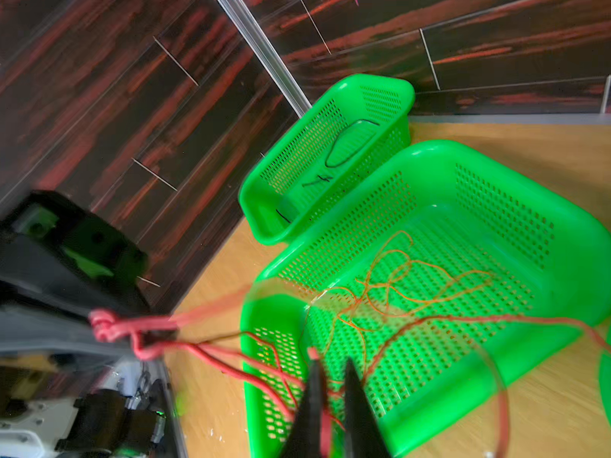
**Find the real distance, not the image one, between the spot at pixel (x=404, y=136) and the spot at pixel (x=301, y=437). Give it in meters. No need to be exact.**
0.47 m

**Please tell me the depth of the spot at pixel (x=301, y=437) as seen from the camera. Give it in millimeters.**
66 mm

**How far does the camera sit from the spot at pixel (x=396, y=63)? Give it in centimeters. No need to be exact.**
47 cm

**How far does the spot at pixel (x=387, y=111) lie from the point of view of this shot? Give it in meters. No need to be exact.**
0.52 m

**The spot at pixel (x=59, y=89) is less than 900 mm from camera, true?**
Yes

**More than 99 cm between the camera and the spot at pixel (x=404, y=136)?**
No

